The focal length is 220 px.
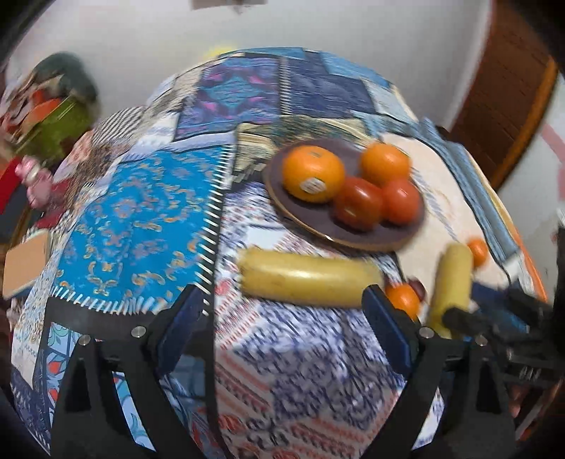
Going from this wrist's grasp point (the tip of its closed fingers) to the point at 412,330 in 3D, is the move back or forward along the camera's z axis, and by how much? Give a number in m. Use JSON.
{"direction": "back", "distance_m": 0.063}

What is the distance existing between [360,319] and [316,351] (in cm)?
4.3

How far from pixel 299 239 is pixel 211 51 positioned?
1320 mm

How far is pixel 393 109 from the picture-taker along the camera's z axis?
42.2cm

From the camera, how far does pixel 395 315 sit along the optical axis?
0.259 ft

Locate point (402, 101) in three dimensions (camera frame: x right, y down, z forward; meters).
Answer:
(0.353, -0.377, 0.494)

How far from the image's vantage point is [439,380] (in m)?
0.040

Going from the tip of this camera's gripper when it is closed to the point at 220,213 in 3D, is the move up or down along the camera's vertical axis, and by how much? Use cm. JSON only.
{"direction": "up", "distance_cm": 5.0}

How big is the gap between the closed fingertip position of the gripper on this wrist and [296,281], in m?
0.016

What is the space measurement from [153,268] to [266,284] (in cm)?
10.0

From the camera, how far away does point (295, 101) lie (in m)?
0.397

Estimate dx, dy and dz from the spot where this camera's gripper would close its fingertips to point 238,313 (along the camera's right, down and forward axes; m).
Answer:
(-0.034, 0.030, 0.023)

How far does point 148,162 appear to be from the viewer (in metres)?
0.262

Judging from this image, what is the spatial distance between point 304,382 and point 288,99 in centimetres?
46.3

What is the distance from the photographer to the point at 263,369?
0.405 feet

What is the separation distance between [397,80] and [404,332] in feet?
6.112

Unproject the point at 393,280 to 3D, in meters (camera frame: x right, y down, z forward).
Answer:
(0.100, 0.048, 0.176)

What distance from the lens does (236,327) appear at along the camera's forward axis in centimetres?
14.5

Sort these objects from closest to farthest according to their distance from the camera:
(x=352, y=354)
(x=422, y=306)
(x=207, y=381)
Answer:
(x=207, y=381)
(x=352, y=354)
(x=422, y=306)

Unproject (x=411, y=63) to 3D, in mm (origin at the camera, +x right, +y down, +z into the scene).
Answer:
(991, -1270, 1086)

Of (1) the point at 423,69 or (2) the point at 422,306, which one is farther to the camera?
(1) the point at 423,69

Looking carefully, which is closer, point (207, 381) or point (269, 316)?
point (207, 381)

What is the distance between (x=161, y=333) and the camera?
0.216 ft

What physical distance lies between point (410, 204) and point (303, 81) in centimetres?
39.2

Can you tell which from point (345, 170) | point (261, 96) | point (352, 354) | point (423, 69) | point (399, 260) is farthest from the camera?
point (423, 69)

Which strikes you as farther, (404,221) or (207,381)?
(404,221)

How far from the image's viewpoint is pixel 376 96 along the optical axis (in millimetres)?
418
